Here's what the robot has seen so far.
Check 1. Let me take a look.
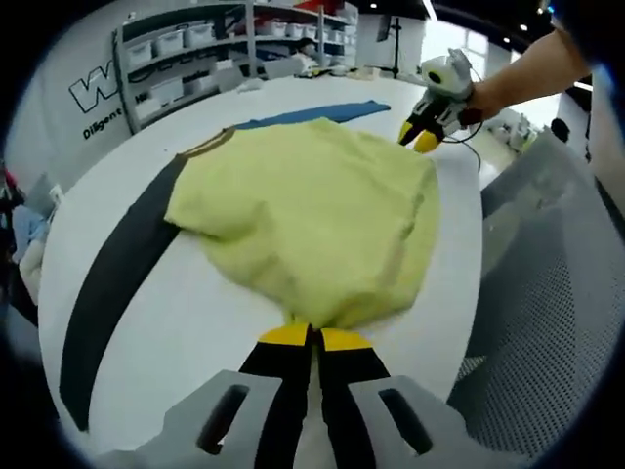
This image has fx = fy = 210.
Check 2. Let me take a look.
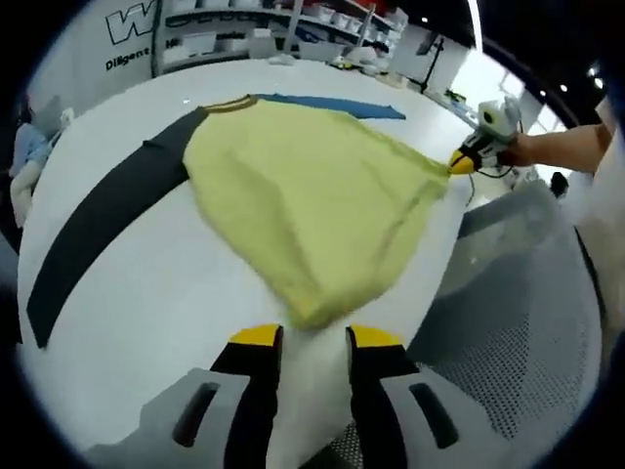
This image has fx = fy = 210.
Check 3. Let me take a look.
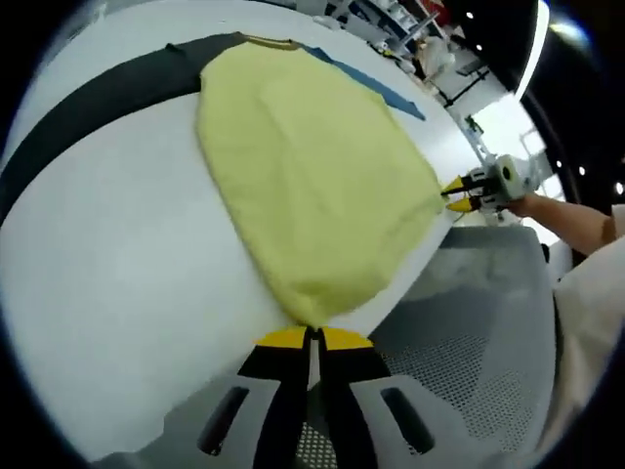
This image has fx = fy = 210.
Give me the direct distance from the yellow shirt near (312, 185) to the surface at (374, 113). 237mm
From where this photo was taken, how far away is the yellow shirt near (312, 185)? 168mm
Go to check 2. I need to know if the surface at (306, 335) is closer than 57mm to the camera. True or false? false
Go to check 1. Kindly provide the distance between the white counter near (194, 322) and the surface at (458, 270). 237mm
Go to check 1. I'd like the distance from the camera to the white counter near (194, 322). 131mm
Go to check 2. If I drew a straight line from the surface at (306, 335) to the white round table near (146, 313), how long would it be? 129mm
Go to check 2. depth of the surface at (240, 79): 484mm
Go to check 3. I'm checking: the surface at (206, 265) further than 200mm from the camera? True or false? false
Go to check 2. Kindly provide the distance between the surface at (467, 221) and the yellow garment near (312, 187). 269mm
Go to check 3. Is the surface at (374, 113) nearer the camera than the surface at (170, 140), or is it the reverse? the surface at (170, 140)
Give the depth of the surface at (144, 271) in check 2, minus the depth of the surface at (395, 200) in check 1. -81mm
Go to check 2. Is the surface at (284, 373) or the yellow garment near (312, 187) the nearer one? the surface at (284, 373)
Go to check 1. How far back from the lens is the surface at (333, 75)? 1130mm
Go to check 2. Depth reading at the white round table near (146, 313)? 113mm
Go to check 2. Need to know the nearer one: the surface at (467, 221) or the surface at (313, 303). the surface at (313, 303)
